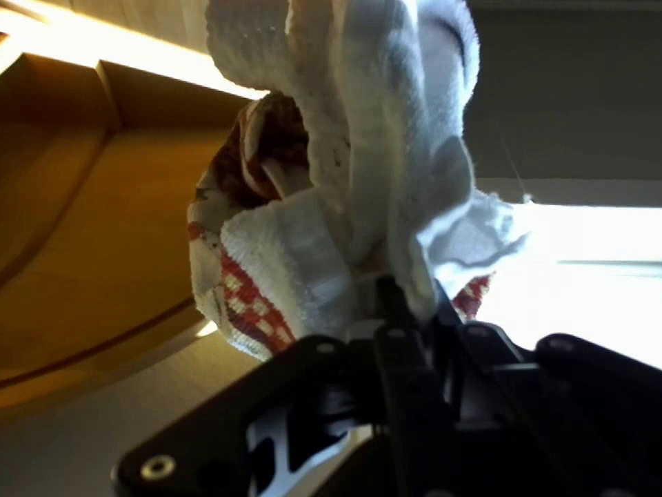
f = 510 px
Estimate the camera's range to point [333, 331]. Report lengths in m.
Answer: 0.159 m
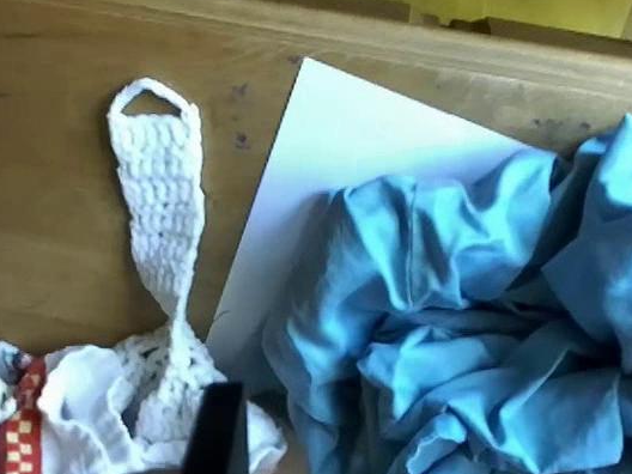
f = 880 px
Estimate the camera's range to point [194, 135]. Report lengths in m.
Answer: 0.455 m
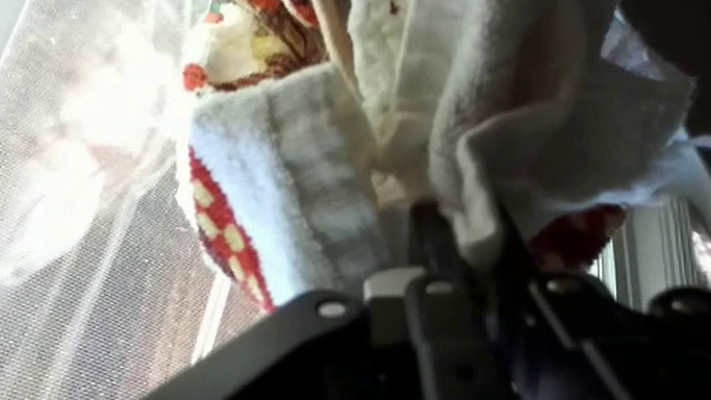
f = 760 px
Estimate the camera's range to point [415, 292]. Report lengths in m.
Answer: 0.128 m
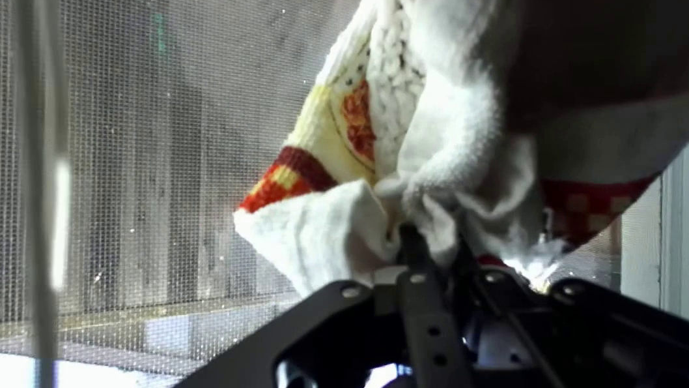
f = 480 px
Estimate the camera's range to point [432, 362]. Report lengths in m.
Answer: 0.087 m
